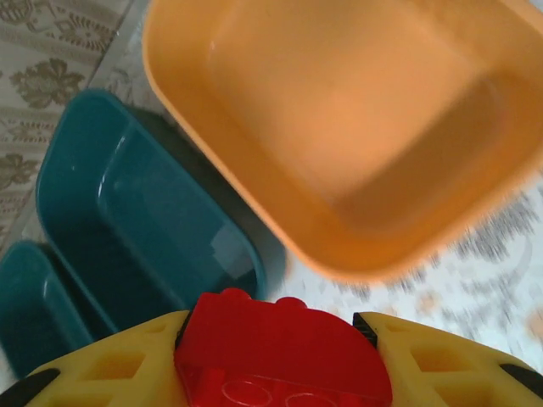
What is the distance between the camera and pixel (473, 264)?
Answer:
roughly 21.8 cm
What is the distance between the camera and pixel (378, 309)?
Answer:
roughly 24.9 cm
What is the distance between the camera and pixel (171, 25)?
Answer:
roughly 23.9 cm
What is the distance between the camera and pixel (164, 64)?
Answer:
roughly 24.6 cm
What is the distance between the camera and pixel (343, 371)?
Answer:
roughly 7.0 cm
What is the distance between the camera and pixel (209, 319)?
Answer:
roughly 8.1 cm
